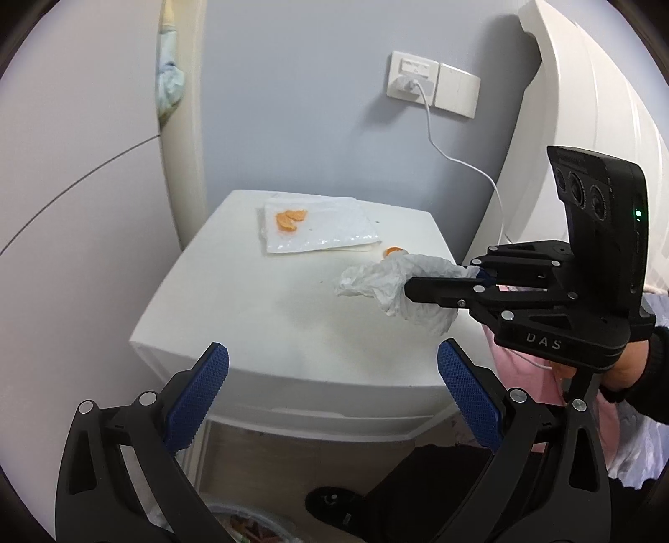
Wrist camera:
The 3D distance between pixel (x=459, y=313) and pixel (x=337, y=223) comes to 7.6 inches.
Taking depth into account, pixel (x=376, y=239) and pixel (x=337, y=267) are 2.8 inches apart.
The nearer to the camera, of pixel (x=543, y=259) and pixel (x=289, y=343), is pixel (x=543, y=259).
The distance between the lens and pixel (x=459, y=313) is 10.9 inches.
The range from the camera to pixel (x=128, y=328) is 11.8 inches.
Seen from the camera, pixel (x=337, y=267) lies at a depth of 11.7 inches.
